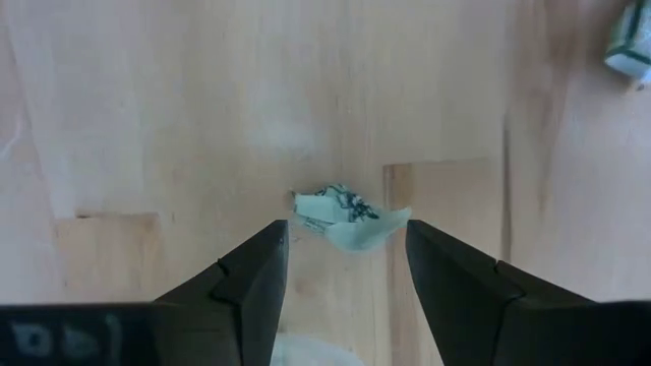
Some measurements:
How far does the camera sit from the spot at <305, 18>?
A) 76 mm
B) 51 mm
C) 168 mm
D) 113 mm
D
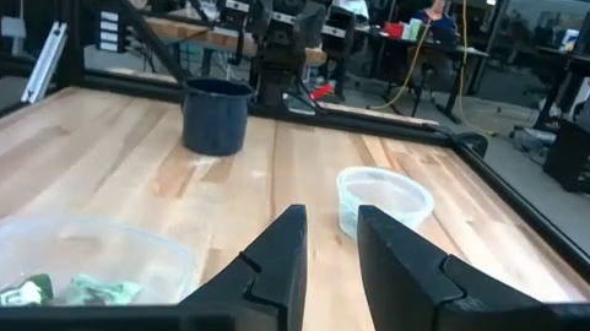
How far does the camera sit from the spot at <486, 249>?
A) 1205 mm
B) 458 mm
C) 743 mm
B
